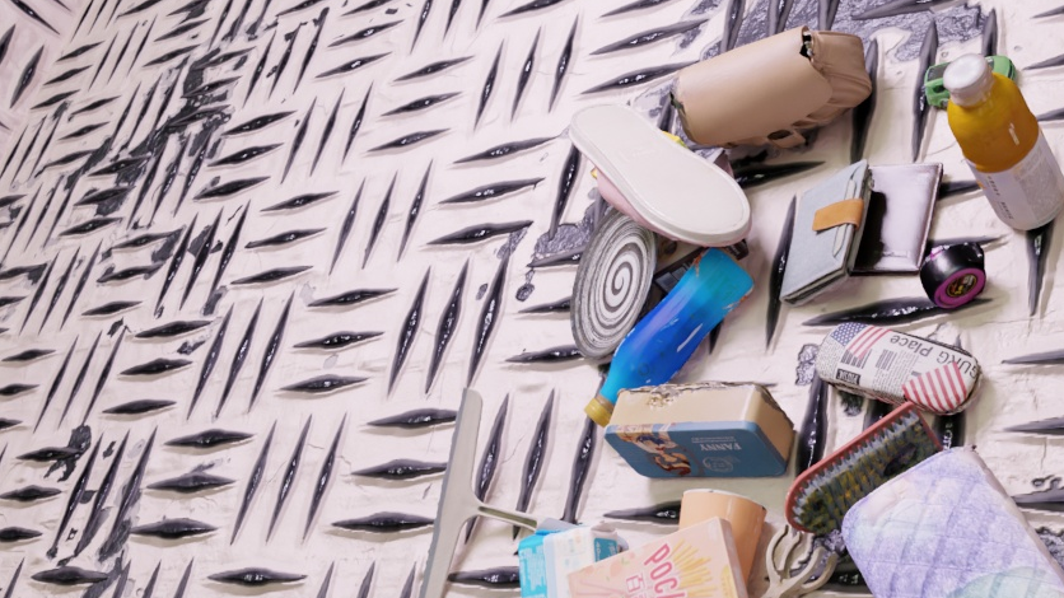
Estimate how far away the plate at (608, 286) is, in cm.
126.9
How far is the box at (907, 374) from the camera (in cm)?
105.5
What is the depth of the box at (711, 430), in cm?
110.1
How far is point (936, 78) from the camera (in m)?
1.150
